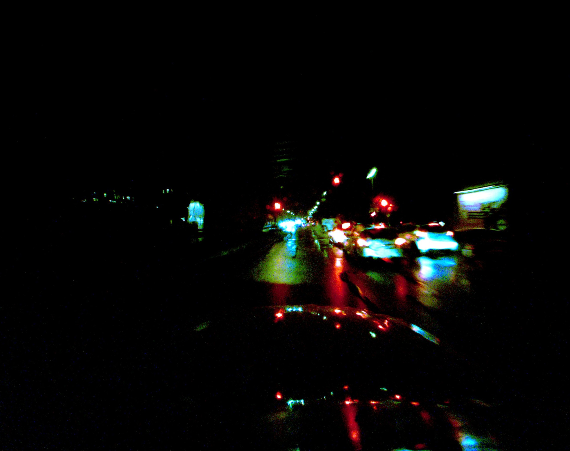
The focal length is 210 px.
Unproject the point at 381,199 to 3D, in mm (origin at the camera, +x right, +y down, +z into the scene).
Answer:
(16819, -4463, 38874)

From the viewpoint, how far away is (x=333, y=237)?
556 inches

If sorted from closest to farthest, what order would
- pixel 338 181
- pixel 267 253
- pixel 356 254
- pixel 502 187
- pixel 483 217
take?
1. pixel 356 254
2. pixel 267 253
3. pixel 502 187
4. pixel 483 217
5. pixel 338 181

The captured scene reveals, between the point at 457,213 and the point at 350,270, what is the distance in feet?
44.8

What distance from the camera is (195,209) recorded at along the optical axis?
9450 mm

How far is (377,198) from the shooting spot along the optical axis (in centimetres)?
3880

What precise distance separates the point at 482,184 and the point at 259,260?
1468 cm

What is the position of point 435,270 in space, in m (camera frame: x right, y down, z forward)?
(6.46, 2.01, 9.40)

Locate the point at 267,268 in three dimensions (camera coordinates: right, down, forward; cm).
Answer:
(-71, 147, 716)

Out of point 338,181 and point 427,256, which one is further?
point 338,181

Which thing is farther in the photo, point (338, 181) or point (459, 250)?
point (338, 181)

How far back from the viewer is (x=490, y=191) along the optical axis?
12790 millimetres

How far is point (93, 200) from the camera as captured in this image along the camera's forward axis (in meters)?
24.8

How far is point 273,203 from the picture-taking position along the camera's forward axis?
77.5ft

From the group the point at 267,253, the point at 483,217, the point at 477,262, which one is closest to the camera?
the point at 477,262

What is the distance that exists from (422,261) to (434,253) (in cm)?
230

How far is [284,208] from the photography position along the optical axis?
6088cm

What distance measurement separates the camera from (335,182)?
23149 millimetres

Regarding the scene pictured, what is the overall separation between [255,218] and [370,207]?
1161 inches

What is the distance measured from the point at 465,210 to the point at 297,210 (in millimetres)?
43484

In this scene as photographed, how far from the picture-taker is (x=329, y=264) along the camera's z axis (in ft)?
24.9

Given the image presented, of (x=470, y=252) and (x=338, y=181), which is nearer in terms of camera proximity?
(x=470, y=252)

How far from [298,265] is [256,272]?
1613mm
